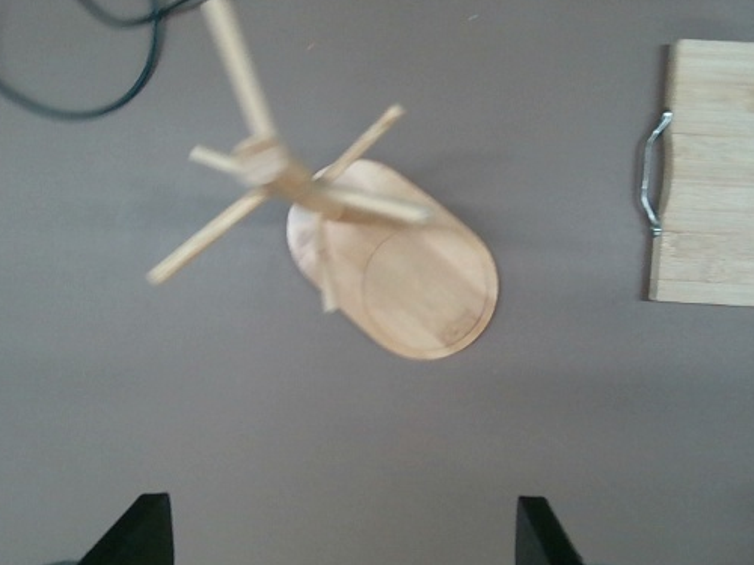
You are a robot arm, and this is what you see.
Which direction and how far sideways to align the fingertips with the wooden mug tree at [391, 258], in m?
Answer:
0.020 m right
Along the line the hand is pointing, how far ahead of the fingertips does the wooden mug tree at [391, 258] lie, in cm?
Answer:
39.8 cm
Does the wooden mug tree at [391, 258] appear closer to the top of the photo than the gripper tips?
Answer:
yes
